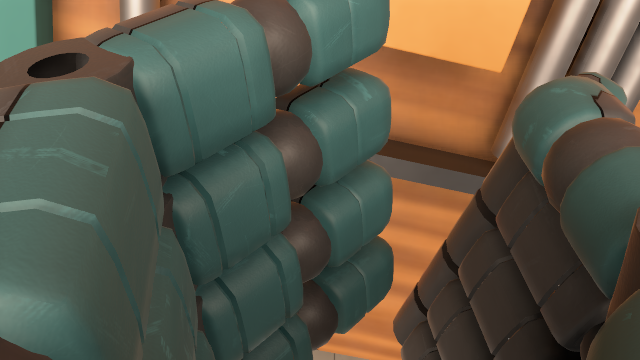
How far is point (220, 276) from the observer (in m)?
0.135

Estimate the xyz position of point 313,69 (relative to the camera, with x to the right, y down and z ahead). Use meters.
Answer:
(-0.001, -0.024, 0.129)

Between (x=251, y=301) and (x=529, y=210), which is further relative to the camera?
(x=529, y=210)

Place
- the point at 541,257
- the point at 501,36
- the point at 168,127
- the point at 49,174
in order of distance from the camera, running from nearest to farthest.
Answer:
the point at 49,174 < the point at 168,127 < the point at 541,257 < the point at 501,36

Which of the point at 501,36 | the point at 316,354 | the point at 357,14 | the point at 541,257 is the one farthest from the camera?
the point at 316,354

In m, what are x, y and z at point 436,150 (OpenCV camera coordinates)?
(0.089, -0.022, 0.449)

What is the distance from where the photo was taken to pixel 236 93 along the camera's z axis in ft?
0.364

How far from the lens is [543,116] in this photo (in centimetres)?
15.8

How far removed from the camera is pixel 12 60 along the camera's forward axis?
10.1cm

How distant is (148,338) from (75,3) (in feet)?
1.237

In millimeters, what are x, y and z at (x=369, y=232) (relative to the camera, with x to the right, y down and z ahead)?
(14, 15, 168)

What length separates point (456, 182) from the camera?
0.433m

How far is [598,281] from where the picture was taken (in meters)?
0.128

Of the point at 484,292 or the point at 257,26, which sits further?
the point at 484,292

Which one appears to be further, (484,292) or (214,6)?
(484,292)

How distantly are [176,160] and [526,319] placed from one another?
11.8 cm

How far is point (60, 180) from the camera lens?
2.65 inches

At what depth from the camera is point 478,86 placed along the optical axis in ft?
1.393

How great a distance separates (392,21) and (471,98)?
4.27 inches

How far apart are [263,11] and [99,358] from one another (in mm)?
79

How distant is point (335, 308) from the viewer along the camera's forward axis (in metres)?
0.174

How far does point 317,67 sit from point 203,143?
0.034 meters

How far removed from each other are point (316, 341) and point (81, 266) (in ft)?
0.389
